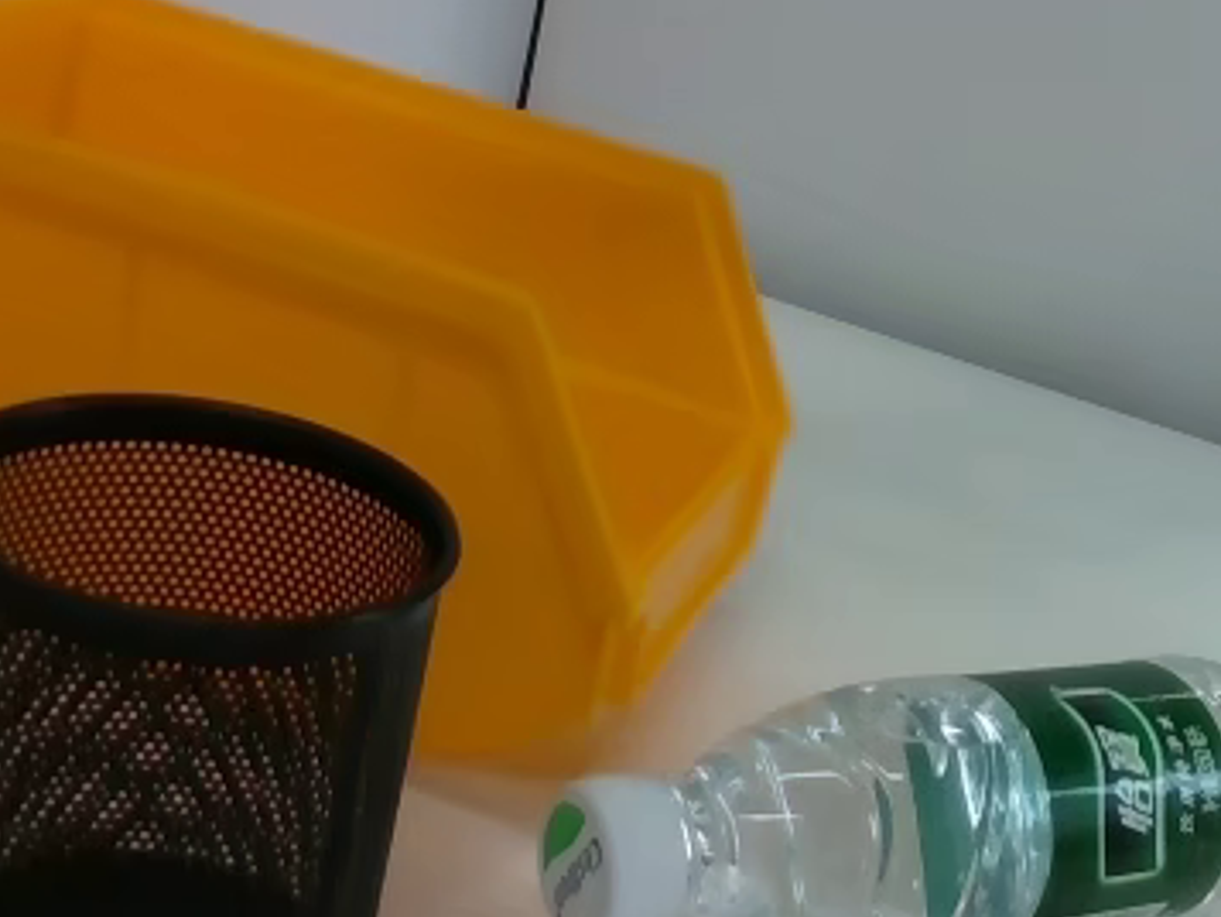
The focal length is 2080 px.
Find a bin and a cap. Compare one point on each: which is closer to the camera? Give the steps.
Bin: at (80, 186), depth ≈ 42.9 cm
Cap: at (610, 846), depth ≈ 38.9 cm
Comparison: 38.9 < 42.9
Closer: cap
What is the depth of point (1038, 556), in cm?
67.8
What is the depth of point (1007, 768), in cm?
43.0
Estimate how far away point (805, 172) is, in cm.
86.9
